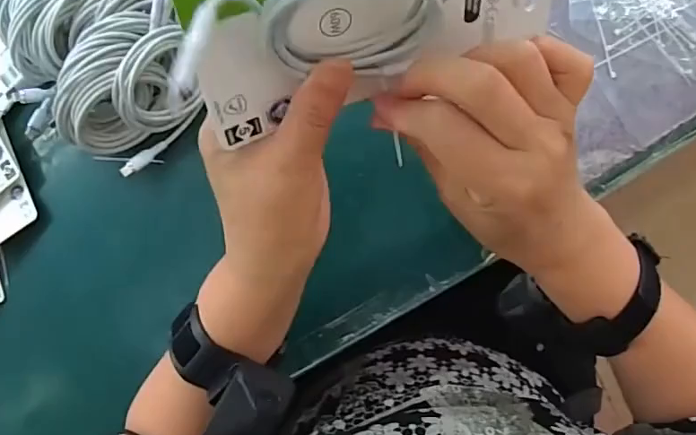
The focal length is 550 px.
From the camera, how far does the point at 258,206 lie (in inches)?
10.33

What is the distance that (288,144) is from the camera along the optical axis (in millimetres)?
250

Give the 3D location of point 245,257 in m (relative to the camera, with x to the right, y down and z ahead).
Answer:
(-0.052, 0.020, 0.275)

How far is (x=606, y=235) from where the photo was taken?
0.898 feet

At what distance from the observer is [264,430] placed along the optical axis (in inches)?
10.35

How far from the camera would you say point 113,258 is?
43.2 cm

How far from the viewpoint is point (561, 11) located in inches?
15.27

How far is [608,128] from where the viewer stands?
38.3 centimetres

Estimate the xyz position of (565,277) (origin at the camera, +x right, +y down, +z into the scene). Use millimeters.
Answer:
(113, 28, 269)

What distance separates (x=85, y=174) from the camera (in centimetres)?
43.6

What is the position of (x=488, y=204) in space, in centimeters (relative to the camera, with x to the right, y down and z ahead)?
(6.1, -0.6, 23.4)

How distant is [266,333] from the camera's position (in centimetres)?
29.7
